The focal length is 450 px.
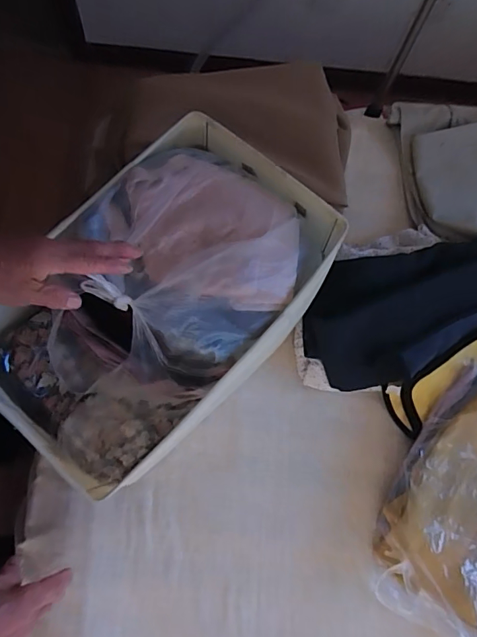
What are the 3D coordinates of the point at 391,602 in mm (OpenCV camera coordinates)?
(212, 397, 654)

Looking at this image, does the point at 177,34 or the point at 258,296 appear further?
the point at 177,34

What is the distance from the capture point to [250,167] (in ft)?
2.16

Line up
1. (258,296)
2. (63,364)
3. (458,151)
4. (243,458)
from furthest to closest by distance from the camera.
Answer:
(458,151) → (243,458) → (63,364) → (258,296)

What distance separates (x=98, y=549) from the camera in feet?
2.08

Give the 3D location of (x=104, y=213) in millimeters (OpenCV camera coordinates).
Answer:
(-180, -139, 590)

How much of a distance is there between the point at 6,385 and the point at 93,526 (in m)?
0.24

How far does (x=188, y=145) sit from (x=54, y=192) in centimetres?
68.2

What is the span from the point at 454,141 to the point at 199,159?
1.627 ft

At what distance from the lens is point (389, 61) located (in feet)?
4.28

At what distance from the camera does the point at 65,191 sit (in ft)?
3.87

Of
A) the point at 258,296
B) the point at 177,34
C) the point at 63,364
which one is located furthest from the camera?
the point at 177,34

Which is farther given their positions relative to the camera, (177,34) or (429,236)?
(177,34)

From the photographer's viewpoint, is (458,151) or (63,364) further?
(458,151)

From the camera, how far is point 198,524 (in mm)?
663

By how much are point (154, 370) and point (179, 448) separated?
0.16 metres

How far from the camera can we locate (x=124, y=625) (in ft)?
2.01

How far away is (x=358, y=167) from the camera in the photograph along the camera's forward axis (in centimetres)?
85.2

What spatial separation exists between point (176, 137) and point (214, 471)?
0.50 m

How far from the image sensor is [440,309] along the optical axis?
700 millimetres

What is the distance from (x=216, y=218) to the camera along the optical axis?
0.59m

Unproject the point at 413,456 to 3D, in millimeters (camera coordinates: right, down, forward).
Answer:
(254, 200, 681)
